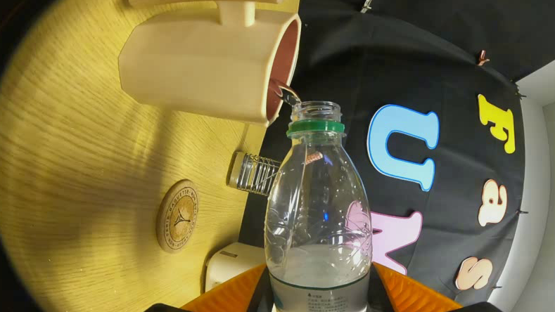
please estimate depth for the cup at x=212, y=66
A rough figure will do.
~11 centimeters

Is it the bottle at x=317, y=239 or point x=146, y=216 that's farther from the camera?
point x=146, y=216

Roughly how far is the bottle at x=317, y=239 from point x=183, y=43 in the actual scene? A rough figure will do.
~14 centimeters

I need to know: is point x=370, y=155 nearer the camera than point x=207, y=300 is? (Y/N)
N

